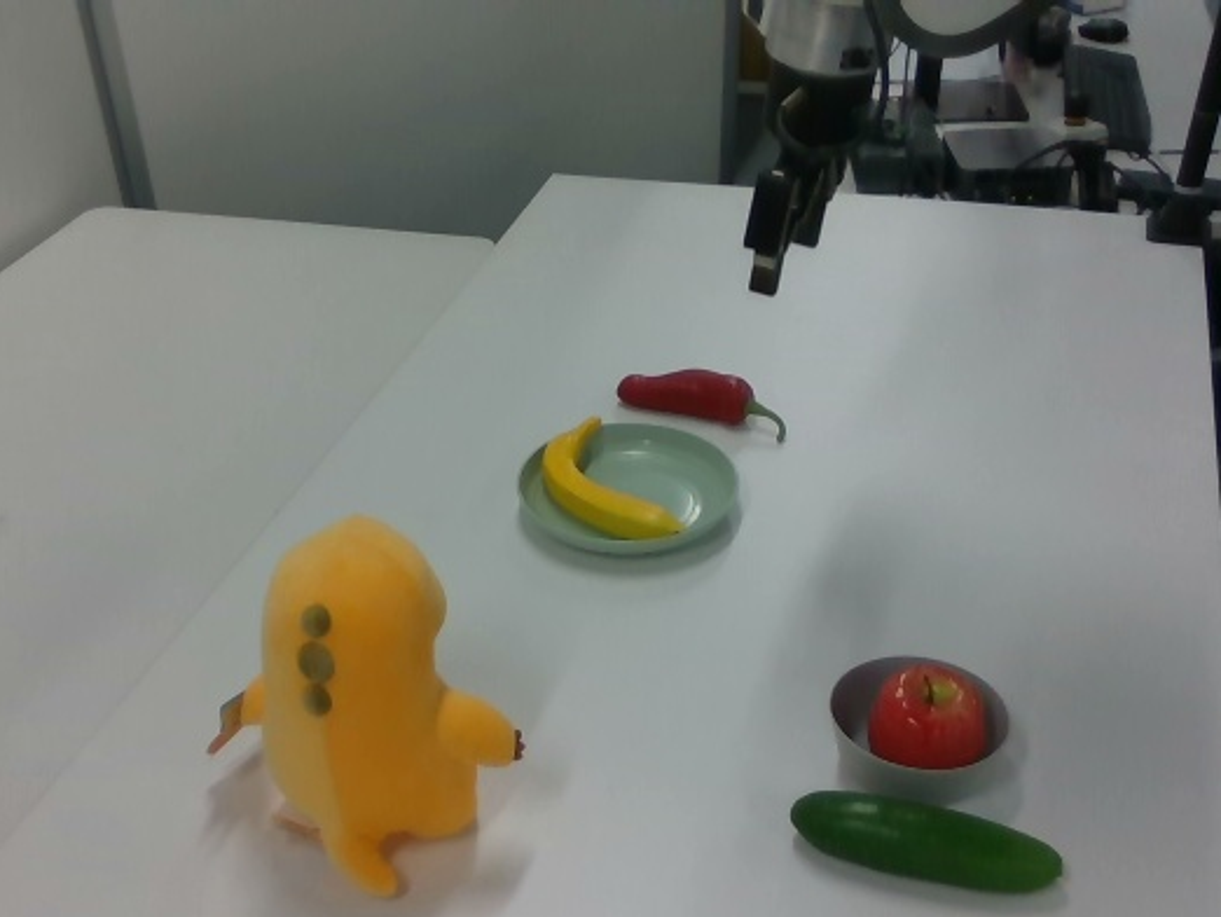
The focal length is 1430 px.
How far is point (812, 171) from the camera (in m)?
1.062
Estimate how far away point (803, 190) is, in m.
1.064
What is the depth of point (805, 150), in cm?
103.6
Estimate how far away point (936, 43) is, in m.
0.874
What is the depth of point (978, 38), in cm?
86.5
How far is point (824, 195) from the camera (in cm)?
112.7
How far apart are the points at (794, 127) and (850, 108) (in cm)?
4.0
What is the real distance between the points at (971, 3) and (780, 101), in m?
0.198
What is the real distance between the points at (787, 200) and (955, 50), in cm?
17.5
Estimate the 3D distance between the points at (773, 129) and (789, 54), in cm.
6.0
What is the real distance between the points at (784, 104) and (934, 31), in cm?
17.0
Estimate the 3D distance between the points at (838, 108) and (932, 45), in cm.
14.0
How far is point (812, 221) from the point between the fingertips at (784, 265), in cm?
4.8
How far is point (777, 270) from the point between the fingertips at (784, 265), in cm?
5.5
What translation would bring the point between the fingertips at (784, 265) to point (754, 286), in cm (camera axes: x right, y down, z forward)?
-3.2, 2.4, -3.9
